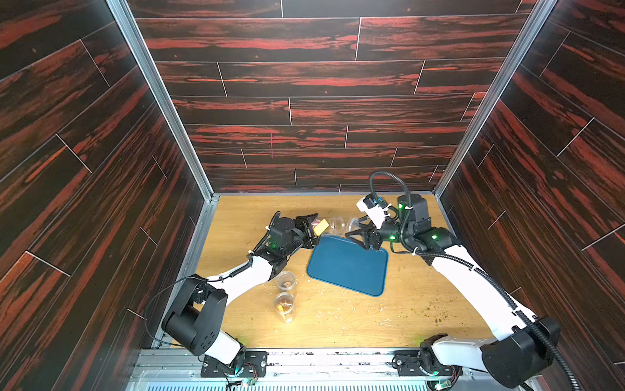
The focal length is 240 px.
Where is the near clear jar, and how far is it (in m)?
(284, 302), 0.791 m
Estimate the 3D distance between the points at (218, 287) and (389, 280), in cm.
67.7
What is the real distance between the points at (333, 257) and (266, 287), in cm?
29.3
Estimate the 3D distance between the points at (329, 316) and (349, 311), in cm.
7.5
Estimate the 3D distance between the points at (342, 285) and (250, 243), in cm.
43.1
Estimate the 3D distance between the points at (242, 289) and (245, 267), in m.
0.052
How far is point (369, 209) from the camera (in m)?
0.637
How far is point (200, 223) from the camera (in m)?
1.170
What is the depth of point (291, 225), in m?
0.666
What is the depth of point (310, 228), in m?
0.758
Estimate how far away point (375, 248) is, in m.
0.653
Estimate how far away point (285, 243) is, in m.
0.677
